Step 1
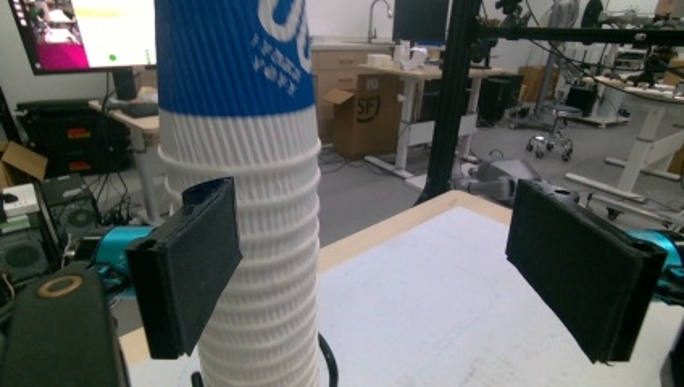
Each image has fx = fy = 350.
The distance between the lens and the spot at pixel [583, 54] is 5.2 m.
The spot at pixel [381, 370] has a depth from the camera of 0.4 m.
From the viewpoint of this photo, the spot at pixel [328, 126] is 3.1 m away.
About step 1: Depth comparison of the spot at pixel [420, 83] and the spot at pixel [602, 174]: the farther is the spot at pixel [602, 174].
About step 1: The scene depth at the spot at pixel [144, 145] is 1.6 m.
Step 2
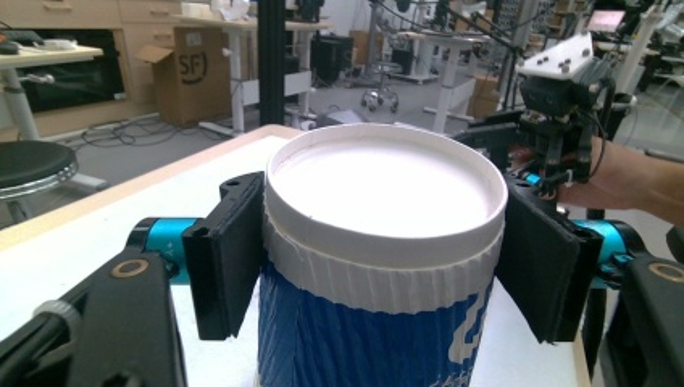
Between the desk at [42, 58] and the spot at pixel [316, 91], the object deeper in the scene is the spot at pixel [316, 91].
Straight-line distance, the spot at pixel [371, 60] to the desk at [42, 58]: 4.1 m.
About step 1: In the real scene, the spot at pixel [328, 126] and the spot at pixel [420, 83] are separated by 1.0 m, point to point.
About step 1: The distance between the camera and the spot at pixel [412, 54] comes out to 2.3 m.
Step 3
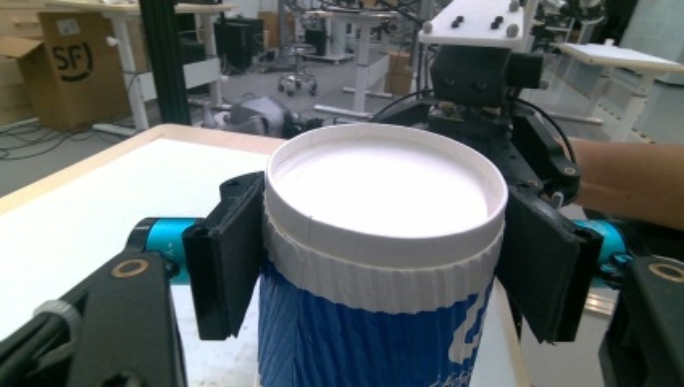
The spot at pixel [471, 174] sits 0.1 m from the camera.
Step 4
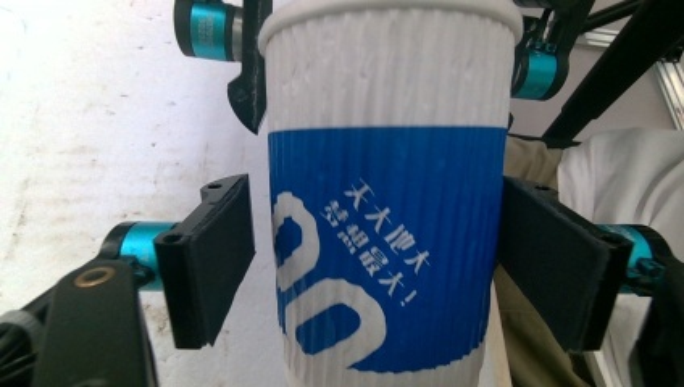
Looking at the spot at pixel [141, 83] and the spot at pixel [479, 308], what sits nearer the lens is the spot at pixel [479, 308].
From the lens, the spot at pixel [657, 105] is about 1.2 m away.
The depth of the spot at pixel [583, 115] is 0.5 m.
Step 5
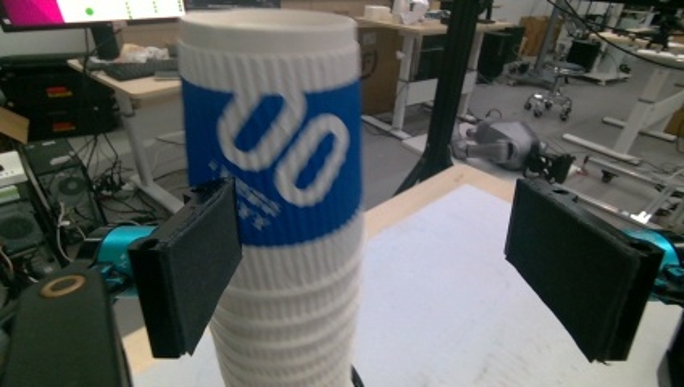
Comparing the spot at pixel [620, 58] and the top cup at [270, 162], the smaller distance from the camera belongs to the top cup at [270, 162].
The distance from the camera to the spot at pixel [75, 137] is 2.3 m.
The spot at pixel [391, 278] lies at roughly 0.5 m from the camera.
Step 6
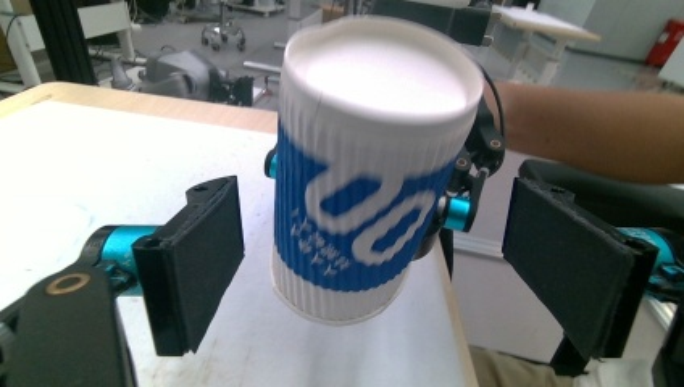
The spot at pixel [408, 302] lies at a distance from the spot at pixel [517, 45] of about 4.0 m.
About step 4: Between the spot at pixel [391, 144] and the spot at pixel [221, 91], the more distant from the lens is the spot at pixel [221, 91].
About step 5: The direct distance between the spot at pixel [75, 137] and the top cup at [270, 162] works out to 2.8 m.
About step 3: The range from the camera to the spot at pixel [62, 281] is 0.3 m.
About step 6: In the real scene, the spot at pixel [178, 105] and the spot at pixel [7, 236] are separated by 0.3 m, point to point.
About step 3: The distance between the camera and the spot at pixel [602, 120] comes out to 3.2 m.
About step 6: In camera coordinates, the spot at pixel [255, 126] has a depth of 0.5 m.
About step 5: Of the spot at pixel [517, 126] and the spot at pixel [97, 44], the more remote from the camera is the spot at pixel [517, 126].
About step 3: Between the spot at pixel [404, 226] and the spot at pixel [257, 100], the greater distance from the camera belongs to the spot at pixel [257, 100].
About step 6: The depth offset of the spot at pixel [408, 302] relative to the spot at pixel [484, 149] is 0.1 m.
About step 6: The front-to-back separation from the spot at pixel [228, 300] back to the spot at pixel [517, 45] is 3.3 m.
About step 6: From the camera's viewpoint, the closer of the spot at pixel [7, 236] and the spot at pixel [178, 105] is the spot at pixel [7, 236].
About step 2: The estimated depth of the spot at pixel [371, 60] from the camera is 4.8 m.
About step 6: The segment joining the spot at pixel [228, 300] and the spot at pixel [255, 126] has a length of 0.3 m.
